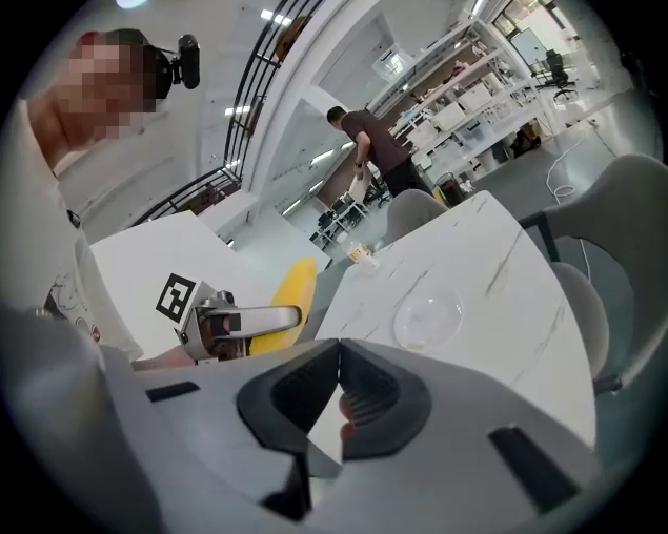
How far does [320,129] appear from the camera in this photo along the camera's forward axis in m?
2.963

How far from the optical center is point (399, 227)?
2.886 ft

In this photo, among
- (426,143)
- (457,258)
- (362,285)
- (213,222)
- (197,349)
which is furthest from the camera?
(213,222)

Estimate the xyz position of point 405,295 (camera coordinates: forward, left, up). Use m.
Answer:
(0.389, -0.185, -0.076)

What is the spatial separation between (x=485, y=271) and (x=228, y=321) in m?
0.420

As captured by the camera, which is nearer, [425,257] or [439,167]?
[425,257]

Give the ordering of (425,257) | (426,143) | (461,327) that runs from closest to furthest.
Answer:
(461,327), (425,257), (426,143)

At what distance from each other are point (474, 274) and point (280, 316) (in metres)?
0.355

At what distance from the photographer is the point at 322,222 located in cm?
491.3

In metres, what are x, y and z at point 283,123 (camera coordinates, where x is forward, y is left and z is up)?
(1.772, 0.738, 2.065)

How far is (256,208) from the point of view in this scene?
3.500 metres

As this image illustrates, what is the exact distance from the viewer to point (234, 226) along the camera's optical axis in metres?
3.450

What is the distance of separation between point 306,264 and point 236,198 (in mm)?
3592

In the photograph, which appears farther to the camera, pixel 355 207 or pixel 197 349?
pixel 355 207

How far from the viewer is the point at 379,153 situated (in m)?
1.149

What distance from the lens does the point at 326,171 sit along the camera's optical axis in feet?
14.847

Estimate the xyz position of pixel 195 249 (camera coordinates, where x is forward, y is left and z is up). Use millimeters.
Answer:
(1050, 1120, 136)

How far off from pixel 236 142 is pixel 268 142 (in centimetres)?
116.4

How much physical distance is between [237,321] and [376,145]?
1.505 meters

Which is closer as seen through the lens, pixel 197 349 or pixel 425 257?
pixel 197 349

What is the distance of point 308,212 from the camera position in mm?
4898

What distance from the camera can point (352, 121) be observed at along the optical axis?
105.1 cm

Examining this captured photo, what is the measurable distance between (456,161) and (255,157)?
306.8 centimetres
